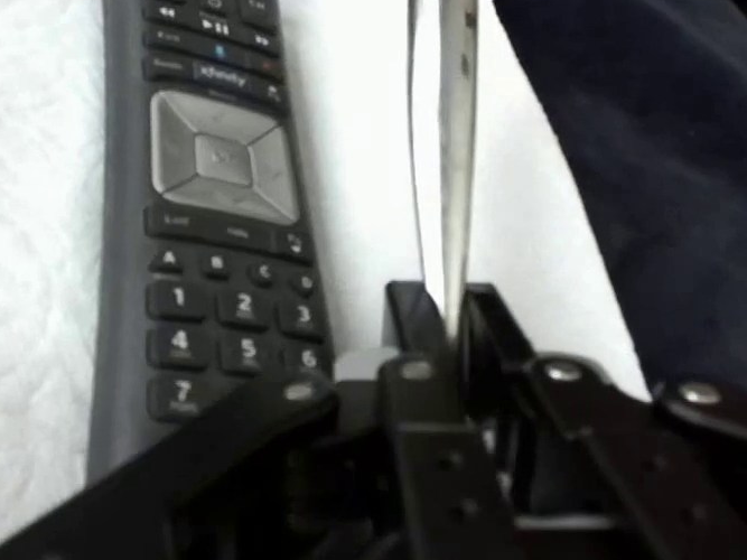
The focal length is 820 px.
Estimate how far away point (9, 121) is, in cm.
19.3
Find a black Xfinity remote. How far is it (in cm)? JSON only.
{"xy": [214, 301], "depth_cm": 16.6}
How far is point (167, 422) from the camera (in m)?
0.15
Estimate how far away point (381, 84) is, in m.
0.23
